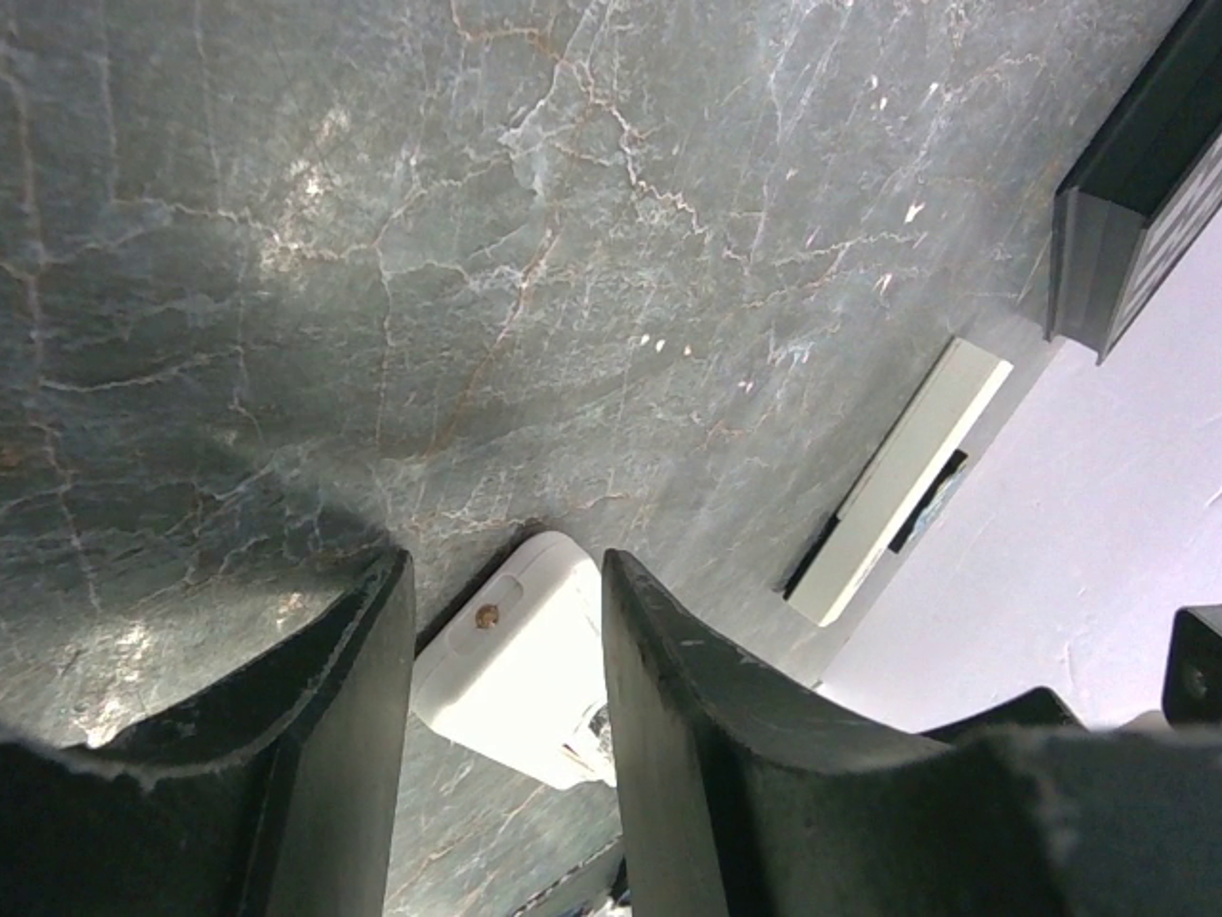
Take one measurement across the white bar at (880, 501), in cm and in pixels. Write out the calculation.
Real span ≈ 14.9 cm
Edges: (802, 614), (984, 352)
Apparent span = √((984 − 802)² + (614 − 352)²) = 319 px
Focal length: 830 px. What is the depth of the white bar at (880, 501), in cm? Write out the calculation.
Depth = focal length × real span ÷ apparent span = 830 × 14.9 ÷ 319 = 38.8 cm
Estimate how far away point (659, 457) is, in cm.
20.8
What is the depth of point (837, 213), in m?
0.201
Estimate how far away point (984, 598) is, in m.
0.775
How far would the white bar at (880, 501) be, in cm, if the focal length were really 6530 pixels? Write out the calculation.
Depth = focal length × real span ÷ apparent span = 6530 × 14.9 ÷ 319 = 305.0 cm
